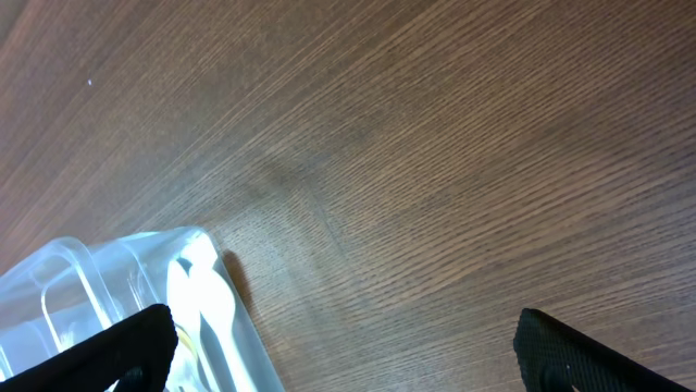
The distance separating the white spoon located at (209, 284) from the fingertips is 0.20 metres.
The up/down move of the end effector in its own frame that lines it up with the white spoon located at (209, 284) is 0.10 metres down.
